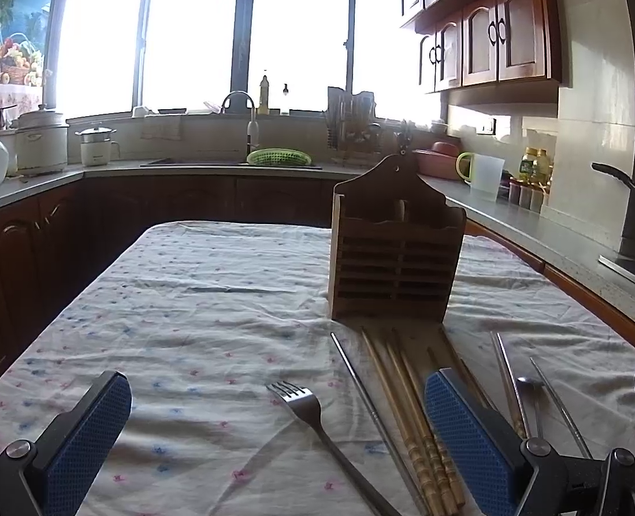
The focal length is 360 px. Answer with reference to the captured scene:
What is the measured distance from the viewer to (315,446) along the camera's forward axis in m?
0.216

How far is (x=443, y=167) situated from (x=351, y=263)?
59.23 inches

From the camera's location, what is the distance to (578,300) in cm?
50.8

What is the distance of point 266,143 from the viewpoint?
181.1 centimetres

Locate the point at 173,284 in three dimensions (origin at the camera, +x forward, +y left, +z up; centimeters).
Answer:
(43.0, 18.4, -3.4)

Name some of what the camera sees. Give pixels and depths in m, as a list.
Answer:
- fork (335, 450): 0.214 m
- holder (396, 262): 0.376 m
- cloth (182, 314): 0.361 m

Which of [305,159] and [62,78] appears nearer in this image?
[305,159]

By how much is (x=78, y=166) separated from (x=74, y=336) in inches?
61.66

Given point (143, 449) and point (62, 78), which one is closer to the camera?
point (143, 449)

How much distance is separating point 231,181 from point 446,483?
52.71 inches

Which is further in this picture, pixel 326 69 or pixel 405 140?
pixel 326 69

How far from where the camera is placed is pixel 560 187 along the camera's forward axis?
897mm

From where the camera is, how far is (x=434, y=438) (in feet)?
0.738

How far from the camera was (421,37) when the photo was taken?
5.655ft

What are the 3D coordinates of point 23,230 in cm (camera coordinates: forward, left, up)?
(88.7, 97.0, 10.2)

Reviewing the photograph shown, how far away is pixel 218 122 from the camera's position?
5.748 ft

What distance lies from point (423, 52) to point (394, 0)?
0.442 metres

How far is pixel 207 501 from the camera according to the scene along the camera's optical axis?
162 millimetres
